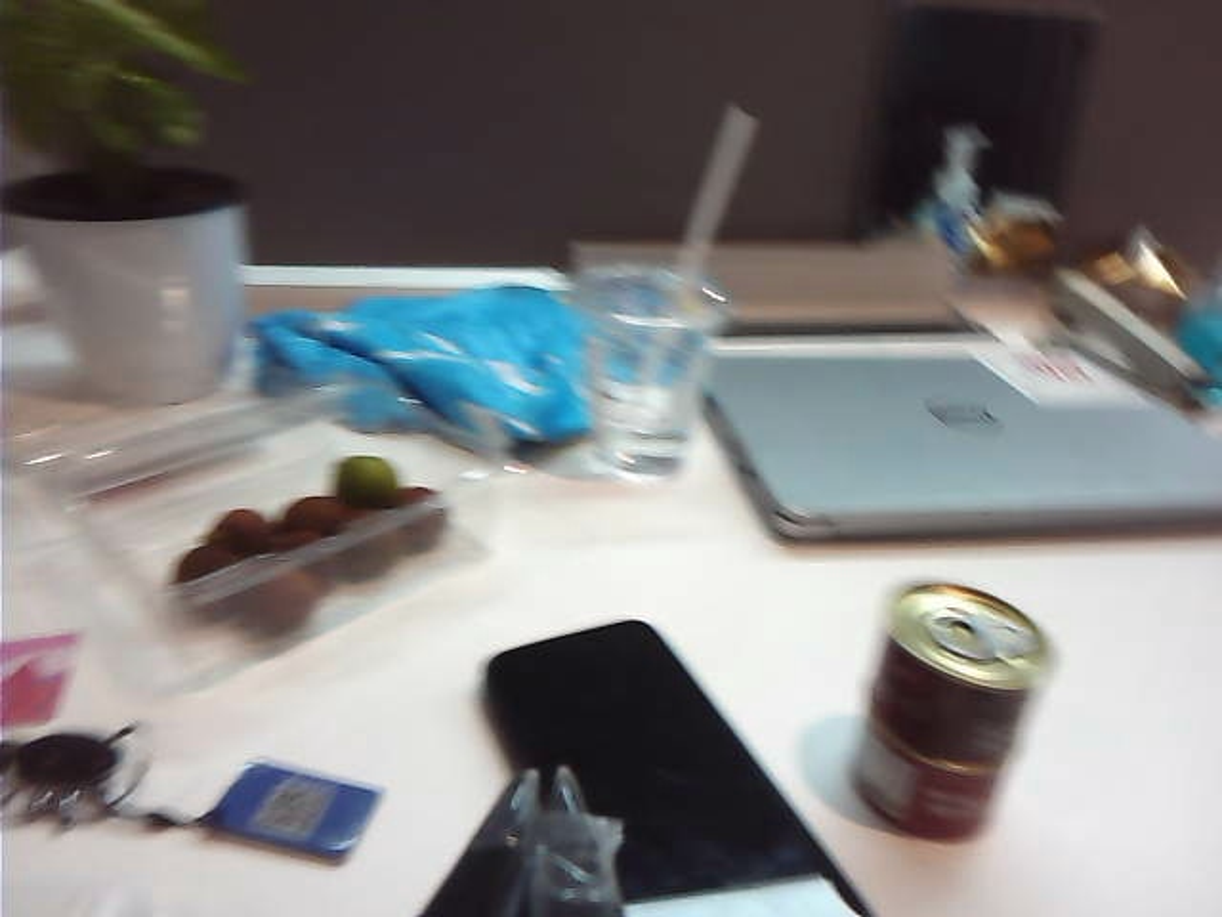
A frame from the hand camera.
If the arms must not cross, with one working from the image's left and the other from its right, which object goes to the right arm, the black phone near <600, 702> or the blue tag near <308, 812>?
the black phone

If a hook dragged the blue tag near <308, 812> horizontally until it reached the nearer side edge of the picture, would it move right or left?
left

